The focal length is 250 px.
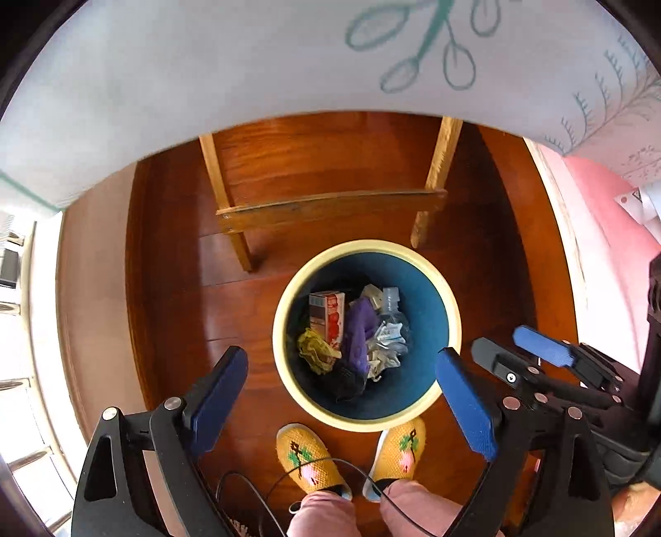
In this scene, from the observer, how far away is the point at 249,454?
477mm

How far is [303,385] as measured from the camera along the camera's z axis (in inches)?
11.85

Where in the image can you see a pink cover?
(609,245)

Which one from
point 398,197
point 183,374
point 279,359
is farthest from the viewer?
point 183,374

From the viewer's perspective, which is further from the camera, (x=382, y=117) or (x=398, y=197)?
(x=382, y=117)

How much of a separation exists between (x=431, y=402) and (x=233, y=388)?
0.927 feet

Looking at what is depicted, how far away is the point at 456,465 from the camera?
0.529 meters

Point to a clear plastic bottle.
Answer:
(390,317)

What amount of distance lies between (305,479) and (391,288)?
43.5 centimetres

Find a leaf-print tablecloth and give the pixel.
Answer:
(248,61)

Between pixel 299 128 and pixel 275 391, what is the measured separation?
66.5 centimetres

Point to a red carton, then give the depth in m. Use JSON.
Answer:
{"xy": [329, 313], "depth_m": 0.413}

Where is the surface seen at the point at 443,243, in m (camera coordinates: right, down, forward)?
(0.258, -0.101, 0.601)

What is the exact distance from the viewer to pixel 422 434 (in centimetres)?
49.5

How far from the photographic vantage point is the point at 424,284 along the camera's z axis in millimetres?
348

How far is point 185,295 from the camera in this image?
1.662ft

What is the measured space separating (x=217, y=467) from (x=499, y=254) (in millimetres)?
958

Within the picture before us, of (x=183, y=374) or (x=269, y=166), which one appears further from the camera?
(x=269, y=166)

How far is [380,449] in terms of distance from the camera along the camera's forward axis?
0.496 metres

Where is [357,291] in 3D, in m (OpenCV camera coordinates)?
(0.029, 0.015, 0.458)

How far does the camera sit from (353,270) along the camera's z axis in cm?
38.4
